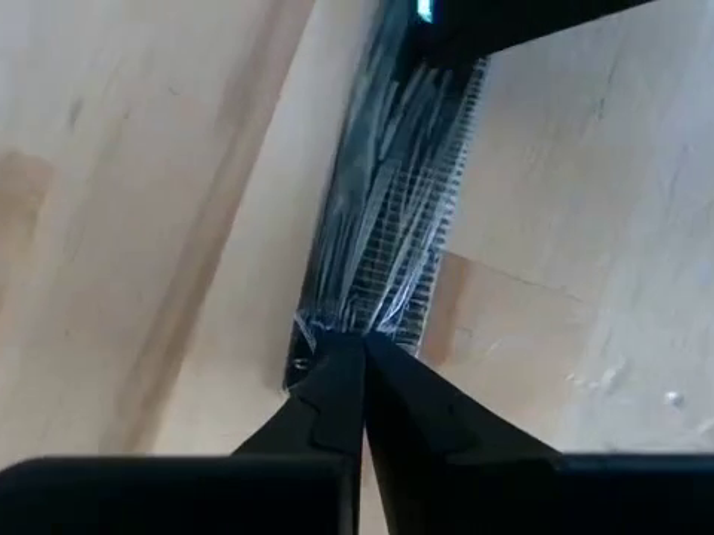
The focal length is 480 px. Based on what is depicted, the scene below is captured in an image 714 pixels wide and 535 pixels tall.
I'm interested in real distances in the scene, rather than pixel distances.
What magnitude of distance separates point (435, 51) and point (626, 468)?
0.090 m

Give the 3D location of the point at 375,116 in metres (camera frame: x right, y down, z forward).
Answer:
(0.004, -0.032, 0.101)

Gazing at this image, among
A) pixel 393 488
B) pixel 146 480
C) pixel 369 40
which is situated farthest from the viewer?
pixel 369 40

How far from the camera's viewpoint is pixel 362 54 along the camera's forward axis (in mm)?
101

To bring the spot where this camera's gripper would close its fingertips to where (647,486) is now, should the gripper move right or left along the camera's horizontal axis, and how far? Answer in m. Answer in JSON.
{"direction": "right", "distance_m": 0.019}

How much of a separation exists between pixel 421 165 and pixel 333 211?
0.071ft

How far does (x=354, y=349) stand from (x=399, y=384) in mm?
18

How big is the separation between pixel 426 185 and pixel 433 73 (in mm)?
24

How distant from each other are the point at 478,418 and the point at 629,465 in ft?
0.108

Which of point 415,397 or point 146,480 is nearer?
point 146,480

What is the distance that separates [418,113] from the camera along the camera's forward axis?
104mm

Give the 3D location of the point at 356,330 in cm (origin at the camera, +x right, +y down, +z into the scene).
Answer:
(0.0, 1.4, 10.4)

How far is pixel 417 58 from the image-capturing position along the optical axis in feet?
0.335

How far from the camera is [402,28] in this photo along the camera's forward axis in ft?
0.335

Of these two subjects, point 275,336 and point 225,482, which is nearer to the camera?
point 225,482

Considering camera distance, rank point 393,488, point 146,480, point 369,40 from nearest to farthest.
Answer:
point 146,480 < point 393,488 < point 369,40

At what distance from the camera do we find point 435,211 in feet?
0.345

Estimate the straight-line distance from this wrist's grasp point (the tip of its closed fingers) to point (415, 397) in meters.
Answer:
0.037

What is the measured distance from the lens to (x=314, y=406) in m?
0.069

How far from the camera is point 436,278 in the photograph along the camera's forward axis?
10.6 cm

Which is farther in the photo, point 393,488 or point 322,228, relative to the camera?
point 322,228

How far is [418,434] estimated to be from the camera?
0.213 feet

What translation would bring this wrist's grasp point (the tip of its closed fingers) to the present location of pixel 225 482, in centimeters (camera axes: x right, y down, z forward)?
(-1.1, -0.3, -7.6)

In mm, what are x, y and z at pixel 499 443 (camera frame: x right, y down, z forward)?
(17, 22, 61)

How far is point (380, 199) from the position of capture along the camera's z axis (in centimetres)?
10.3
